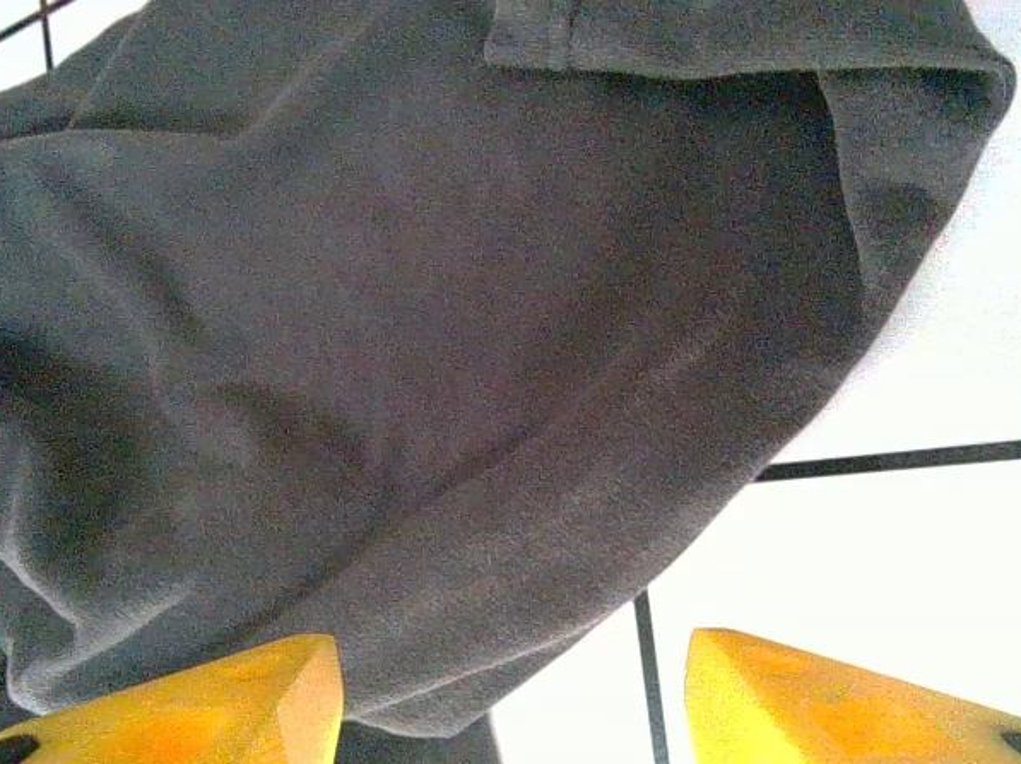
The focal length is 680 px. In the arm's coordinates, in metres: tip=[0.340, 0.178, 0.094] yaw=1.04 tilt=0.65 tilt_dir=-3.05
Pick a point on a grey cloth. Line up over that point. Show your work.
Grey cloth: at (382, 325)
Going straight down, the gripper lands at: (633, 576)
Error right in the picture ~ -0.072 m
Error up in the picture ~ 0.067 m
Picture right, in the arm's axes = (cos(yaw), sin(yaw)) = (cos(1.04), sin(1.04)) = (0.506, 0.862)
Picture up, in the arm's axes = (-sin(yaw), cos(yaw)) = (-0.862, 0.506)
Move = error right * picture right + error up * picture up = -0.072 * (0.506, 0.862) + 0.067 * (-0.862, 0.506) = (-0.094, -0.028) m
Goal = tip + move = (0.340, 0.178) + (-0.094, -0.028) = (0.246, 0.150) m
Distance to move = sqrt((-0.094)**2 + (-0.028)**2) = 0.098 m
Lined up before the move (within 0.02 m)? 0.098 >= 0.02, so no
